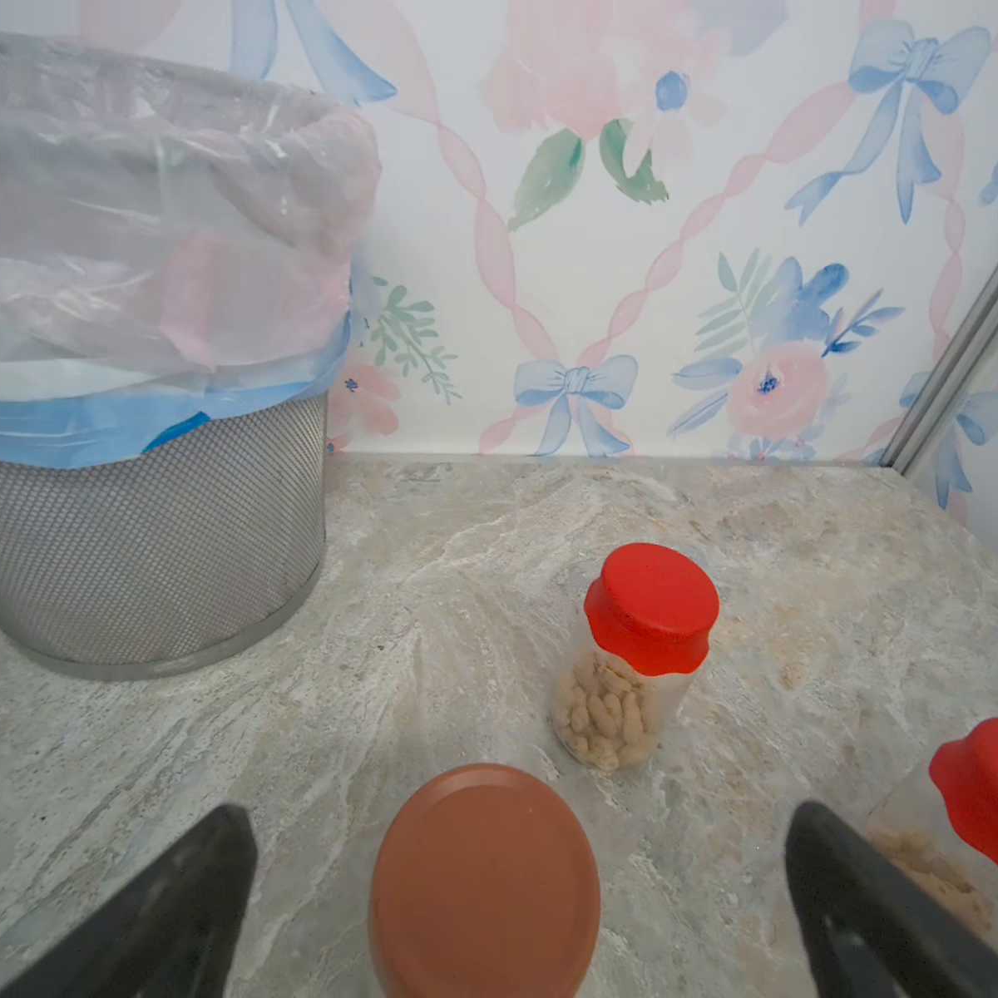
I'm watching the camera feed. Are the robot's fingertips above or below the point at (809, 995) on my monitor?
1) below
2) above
2) above
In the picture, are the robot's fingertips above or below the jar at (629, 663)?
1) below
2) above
1) below
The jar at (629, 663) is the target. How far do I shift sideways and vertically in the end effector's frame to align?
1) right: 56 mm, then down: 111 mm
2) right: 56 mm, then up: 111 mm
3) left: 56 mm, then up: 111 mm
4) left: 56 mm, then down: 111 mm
1) right: 56 mm, then down: 111 mm
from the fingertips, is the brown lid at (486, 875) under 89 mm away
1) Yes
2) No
2) No
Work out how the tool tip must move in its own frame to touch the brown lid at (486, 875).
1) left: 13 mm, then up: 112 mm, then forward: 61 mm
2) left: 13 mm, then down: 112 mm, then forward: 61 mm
2) left: 13 mm, then down: 112 mm, then forward: 61 mm
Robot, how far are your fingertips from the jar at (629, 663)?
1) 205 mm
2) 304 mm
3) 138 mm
1) 205 mm
